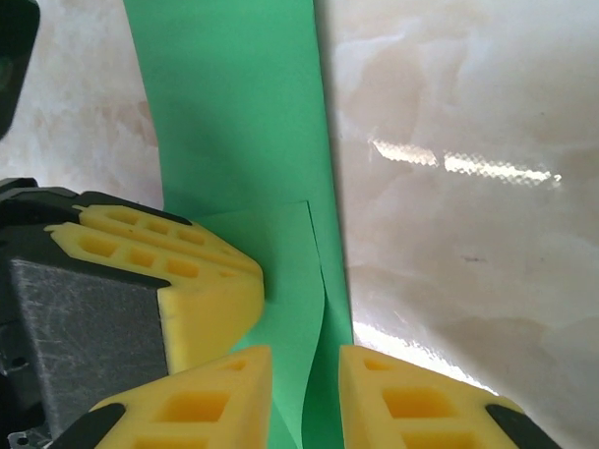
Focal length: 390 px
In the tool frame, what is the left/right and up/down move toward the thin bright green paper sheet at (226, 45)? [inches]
Move 1.1 inches left and 2.7 inches up.
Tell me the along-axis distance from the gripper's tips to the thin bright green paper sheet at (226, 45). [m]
Approximately 0.083 metres.
